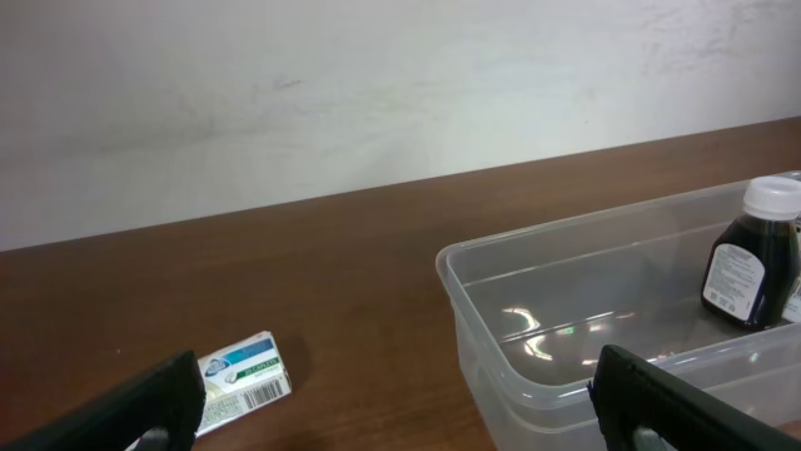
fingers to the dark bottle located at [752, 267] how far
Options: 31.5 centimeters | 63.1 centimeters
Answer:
31.5 centimeters
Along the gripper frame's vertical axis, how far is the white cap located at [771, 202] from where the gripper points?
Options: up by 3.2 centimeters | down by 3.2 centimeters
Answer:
down by 3.2 centimeters
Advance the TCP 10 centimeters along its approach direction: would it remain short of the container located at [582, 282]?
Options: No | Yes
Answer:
Yes
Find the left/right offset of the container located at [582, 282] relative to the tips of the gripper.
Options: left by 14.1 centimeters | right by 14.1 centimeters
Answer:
right by 14.1 centimeters
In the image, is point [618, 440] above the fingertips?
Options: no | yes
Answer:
no
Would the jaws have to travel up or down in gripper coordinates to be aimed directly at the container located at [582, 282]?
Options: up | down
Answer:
down
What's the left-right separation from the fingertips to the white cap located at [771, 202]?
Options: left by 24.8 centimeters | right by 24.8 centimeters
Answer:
right by 24.8 centimeters
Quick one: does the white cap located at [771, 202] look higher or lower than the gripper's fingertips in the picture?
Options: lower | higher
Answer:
higher
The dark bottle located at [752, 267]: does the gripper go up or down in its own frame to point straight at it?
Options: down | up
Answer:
down
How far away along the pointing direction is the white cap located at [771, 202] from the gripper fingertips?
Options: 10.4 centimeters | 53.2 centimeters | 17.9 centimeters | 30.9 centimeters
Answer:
17.9 centimeters
